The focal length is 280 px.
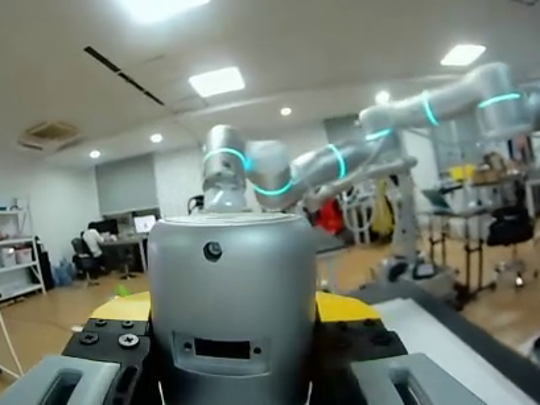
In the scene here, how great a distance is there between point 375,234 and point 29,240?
620.5 centimetres

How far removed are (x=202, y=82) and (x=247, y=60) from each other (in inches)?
25.78

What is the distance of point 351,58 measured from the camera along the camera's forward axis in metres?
3.11

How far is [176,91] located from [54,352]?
3.27m

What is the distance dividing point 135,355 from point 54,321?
140.51 inches

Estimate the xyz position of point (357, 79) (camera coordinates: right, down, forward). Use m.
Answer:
(1.343, -1.788, 3.754)

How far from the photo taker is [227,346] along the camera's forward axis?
71 millimetres

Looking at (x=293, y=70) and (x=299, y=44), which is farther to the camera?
(x=293, y=70)

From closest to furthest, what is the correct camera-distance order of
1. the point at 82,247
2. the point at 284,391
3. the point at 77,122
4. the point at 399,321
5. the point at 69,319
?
the point at 284,391, the point at 399,321, the point at 69,319, the point at 77,122, the point at 82,247

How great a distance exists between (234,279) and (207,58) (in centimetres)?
303.4

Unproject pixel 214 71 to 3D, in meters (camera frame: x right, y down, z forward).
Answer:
(-0.619, -1.498, 2.921)

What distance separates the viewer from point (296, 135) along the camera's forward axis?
521.4cm

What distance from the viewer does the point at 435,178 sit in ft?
15.96

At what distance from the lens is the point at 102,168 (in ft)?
15.98

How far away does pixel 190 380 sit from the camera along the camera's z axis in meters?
0.07

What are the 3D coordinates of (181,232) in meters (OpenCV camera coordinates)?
(-0.024, 0.008, 0.072)

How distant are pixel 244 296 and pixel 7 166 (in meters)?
5.42

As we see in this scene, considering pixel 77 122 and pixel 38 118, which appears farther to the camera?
pixel 77 122

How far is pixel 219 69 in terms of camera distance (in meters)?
2.88

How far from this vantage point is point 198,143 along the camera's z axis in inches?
201.81

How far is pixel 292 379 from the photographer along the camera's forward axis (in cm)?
7.5

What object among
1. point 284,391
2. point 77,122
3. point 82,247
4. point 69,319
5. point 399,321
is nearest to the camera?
point 284,391
